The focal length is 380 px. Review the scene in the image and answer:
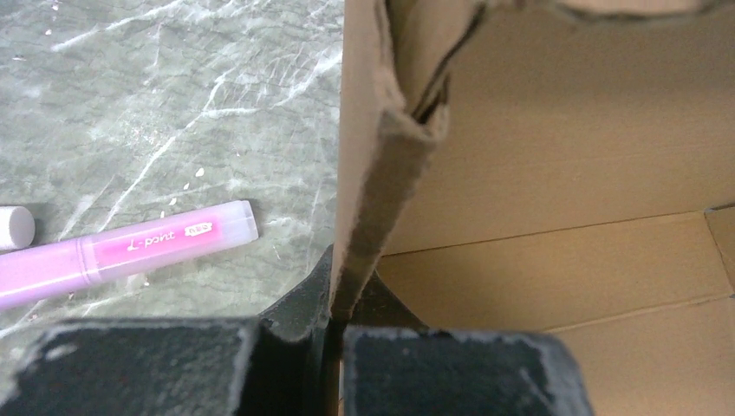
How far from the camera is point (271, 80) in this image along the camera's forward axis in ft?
0.746

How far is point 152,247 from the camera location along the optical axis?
0.580 ft

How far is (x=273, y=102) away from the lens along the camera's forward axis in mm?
224

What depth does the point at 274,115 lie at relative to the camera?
22.3 centimetres

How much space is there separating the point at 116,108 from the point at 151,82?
2.3 centimetres

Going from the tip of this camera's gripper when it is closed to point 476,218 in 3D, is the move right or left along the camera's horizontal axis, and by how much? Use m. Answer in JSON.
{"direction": "right", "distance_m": 0.063}

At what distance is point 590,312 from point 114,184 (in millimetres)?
275

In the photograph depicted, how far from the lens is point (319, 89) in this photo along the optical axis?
0.234 m

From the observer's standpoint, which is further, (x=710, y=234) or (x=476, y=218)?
(x=710, y=234)

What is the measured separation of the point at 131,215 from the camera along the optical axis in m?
0.192

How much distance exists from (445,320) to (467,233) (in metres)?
0.050

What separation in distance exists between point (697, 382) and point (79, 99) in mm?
386

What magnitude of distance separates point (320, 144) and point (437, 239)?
89 millimetres

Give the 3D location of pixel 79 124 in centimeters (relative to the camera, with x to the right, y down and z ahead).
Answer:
(-15.2, -4.5, 19.5)

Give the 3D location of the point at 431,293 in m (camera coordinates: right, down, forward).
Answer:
(0.036, 0.046, 0.209)

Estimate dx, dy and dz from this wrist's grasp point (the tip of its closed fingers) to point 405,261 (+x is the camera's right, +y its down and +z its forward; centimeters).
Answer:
(2.8, 1.1, 6.3)

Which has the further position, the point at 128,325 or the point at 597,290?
the point at 597,290

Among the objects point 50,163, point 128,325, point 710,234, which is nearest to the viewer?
point 128,325

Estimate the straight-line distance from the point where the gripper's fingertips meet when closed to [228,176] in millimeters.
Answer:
99

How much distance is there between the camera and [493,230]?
209mm

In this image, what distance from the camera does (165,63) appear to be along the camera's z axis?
214 mm

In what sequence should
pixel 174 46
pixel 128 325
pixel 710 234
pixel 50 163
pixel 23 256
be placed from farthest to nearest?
pixel 710 234 > pixel 174 46 > pixel 50 163 > pixel 23 256 > pixel 128 325

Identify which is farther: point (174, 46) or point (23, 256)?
point (174, 46)

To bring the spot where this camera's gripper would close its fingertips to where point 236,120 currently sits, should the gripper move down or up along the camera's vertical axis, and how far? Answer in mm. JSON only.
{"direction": "up", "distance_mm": 69}

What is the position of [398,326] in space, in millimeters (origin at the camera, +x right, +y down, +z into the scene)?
(6, 23, 75)

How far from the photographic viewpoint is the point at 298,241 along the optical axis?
0.688 feet

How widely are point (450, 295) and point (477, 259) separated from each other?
0.087ft
